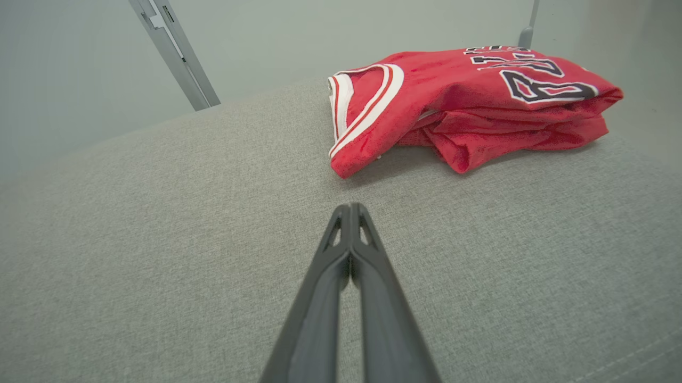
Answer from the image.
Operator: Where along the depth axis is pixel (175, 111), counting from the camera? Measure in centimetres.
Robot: Pixel (175, 111) sits about 72.3 cm away.
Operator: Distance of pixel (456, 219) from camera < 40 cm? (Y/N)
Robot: Y.
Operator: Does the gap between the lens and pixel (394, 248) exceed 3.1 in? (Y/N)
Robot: Y.
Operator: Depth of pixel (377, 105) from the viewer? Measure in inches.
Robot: Its depth is about 8.6 in.
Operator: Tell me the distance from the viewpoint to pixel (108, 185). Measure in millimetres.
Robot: About 292 mm.
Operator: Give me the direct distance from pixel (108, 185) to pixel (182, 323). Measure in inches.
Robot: roughly 8.8 in
